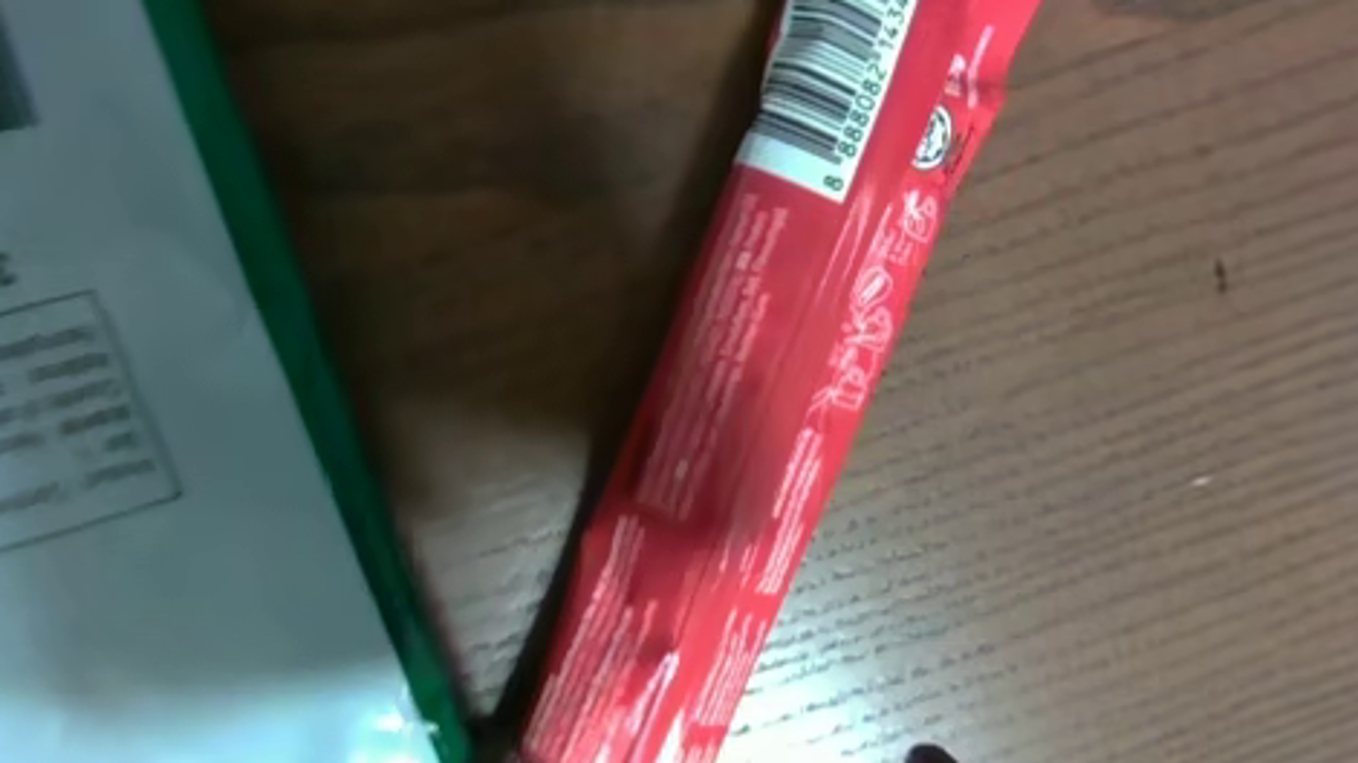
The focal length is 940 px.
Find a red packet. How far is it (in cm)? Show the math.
Location: (755, 434)
Endpoints: (676, 316), (871, 395)
Size in pixels = sqrt((871 - 676)^2 + (395 - 316)^2) = 210 px
Real size: about 2.7 cm
Depth = focal length * real size / size in pixels = 940 * 2.7 / 210 = 12.1 cm
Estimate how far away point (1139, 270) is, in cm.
13.7
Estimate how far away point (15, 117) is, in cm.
9.0
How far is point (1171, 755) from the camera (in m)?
0.160
